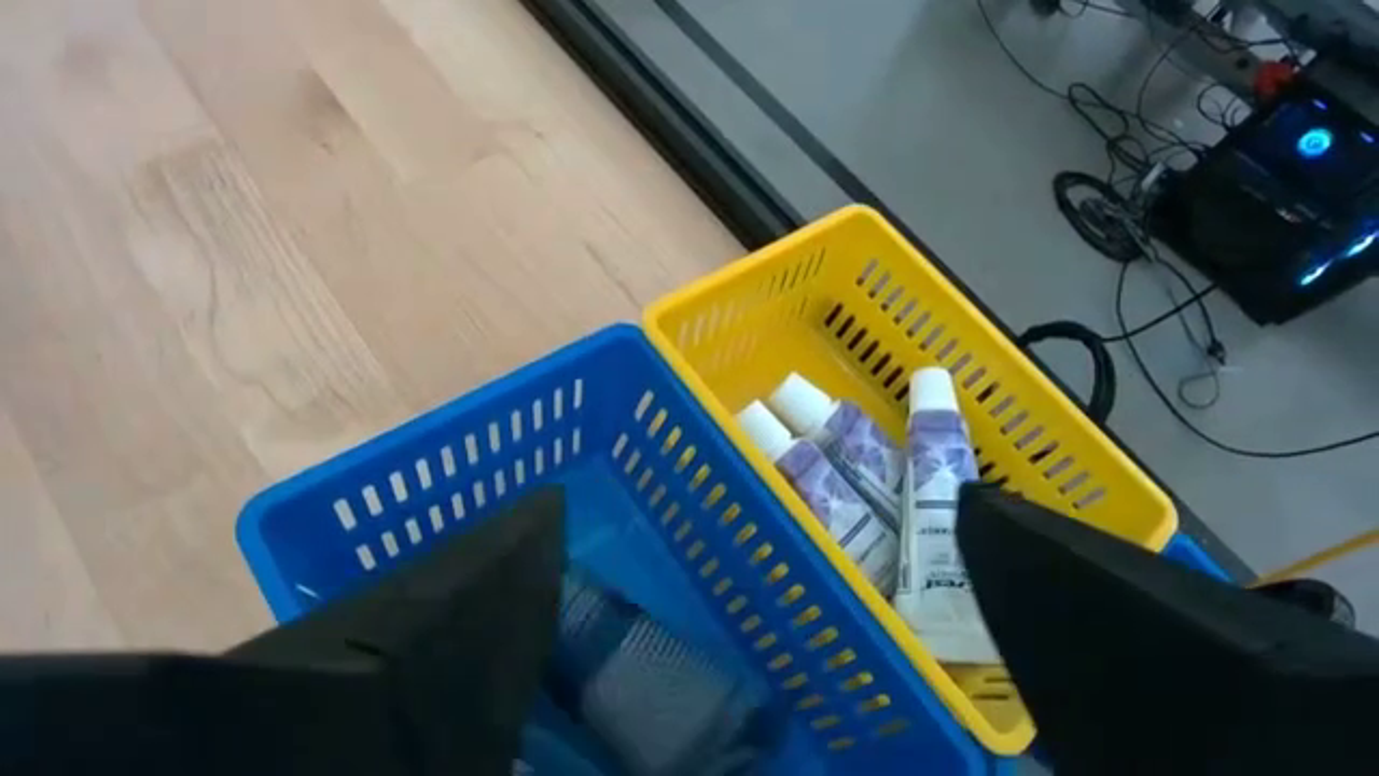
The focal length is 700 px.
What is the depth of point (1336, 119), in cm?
156.8
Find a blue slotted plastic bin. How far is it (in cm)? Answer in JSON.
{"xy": [591, 423], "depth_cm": 22.0}
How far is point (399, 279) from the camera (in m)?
0.256
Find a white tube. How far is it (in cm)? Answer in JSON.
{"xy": [936, 602], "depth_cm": 20.9}
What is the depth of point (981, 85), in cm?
207.4
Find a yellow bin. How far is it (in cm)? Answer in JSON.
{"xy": [834, 309], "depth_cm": 28.3}
